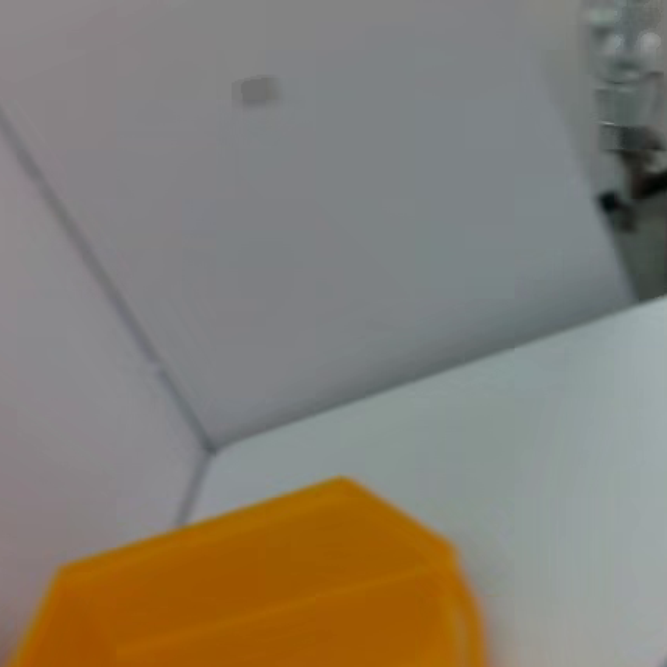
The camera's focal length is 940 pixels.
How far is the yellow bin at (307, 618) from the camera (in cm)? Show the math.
Real size ≈ 22.8 cm
Edge pixels: (39, 612), (476, 612)
Size in the image = 476 - 39 = 437 px
Depth = focal length · real size / size in the image = 940 · 22.8 / 437 = 49.0 cm
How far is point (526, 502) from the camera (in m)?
0.598
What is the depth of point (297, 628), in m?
0.520
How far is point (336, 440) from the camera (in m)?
0.774
